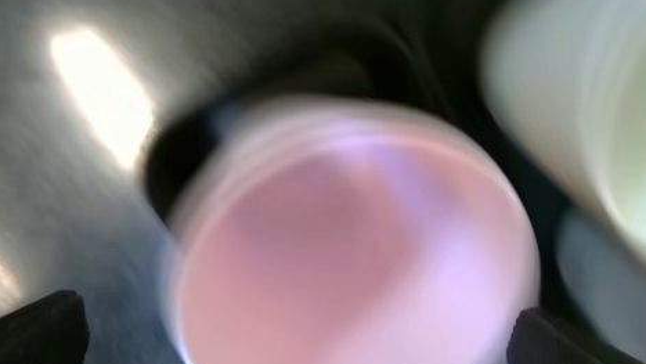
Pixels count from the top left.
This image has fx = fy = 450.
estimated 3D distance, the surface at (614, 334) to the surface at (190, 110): 0.21 m
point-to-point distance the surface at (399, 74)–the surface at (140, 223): 0.12 m
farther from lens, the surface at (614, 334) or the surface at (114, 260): the surface at (614, 334)
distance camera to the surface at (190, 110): 0.17 m
